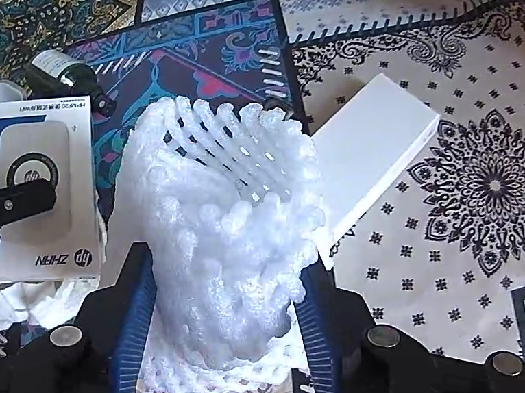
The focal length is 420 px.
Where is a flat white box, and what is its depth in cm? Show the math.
Position in the image: (375, 151)
Opposite edges: (314, 134), (385, 191)
Size in the image = √((385 − 314)² + (191 − 134)²) = 91 px
Real size ≈ 5.2 cm
Distance from the camera = focal length × real size ÷ size in the image = 420 × 5.2 ÷ 91 = 24.0 cm
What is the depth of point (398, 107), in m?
0.24
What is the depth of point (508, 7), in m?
0.24
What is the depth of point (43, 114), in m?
0.25
